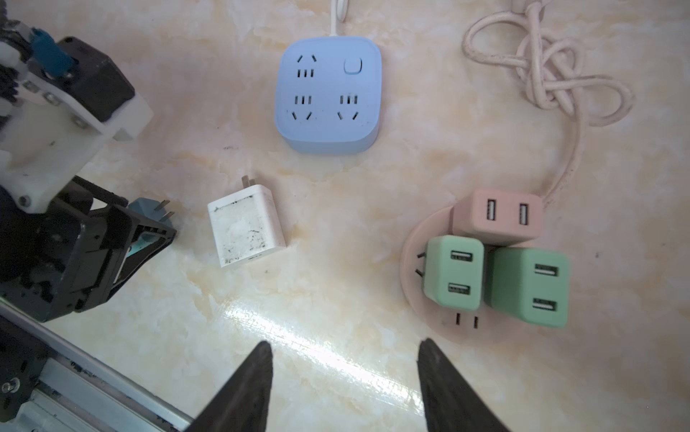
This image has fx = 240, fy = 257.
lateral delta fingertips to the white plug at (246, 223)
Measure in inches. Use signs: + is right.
-3.4

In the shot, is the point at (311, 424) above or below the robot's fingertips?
below

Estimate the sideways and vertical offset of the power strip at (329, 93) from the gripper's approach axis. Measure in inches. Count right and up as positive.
-0.5, 3.3

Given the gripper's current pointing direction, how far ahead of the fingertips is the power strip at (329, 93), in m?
0.180

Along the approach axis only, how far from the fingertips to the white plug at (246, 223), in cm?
12.3

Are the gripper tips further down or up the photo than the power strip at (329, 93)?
down

